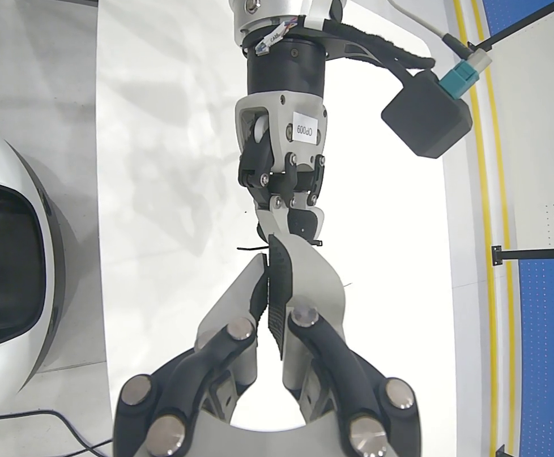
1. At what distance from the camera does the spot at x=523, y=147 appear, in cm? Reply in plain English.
From where the picture was taken, the spot at x=523, y=147 is about 147.4 centimeters away.
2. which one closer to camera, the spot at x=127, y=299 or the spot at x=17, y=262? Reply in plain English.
Of the spot at x=17, y=262 and the spot at x=127, y=299, the one nearer the lens is the spot at x=127, y=299.
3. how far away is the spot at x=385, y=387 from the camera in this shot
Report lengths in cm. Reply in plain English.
Seen from the camera, the spot at x=385, y=387 lies at a depth of 6.7 centimeters.
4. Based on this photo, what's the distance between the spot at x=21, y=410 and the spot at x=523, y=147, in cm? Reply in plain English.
The spot at x=523, y=147 lies at a distance from the spot at x=21, y=410 of about 232.6 centimeters.
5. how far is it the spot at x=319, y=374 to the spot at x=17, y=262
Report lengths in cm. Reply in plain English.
distance from the spot at x=319, y=374 to the spot at x=17, y=262 is roughly 64.5 centimeters
